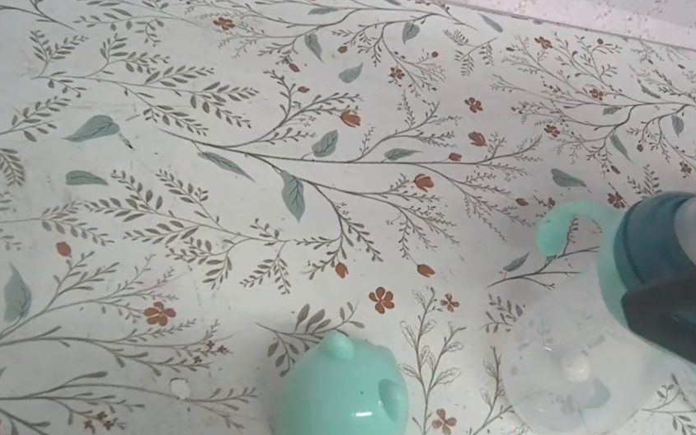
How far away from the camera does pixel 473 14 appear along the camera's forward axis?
21.44 inches

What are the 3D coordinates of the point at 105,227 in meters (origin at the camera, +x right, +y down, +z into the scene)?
(-0.134, 0.007, 0.333)

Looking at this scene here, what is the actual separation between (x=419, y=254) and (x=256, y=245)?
103 millimetres

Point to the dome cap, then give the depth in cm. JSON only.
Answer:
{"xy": [340, 411], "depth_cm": 24.1}

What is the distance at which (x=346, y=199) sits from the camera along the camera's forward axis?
0.377m

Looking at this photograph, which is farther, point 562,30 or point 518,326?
point 562,30

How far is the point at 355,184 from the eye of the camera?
1.265ft

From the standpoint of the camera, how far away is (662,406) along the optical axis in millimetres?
325

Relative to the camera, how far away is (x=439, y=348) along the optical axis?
0.322m

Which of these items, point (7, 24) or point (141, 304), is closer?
point (141, 304)

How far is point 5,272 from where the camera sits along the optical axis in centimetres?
30.7

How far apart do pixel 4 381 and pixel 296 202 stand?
17.6 cm

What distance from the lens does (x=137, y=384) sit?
0.283 metres

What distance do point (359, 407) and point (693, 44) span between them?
2.127ft

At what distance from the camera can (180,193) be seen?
35.5 centimetres

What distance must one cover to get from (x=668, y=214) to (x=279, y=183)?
238 mm

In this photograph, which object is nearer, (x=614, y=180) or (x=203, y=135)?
(x=203, y=135)

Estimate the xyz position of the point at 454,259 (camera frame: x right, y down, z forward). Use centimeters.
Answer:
(7.2, 2.7, 36.4)
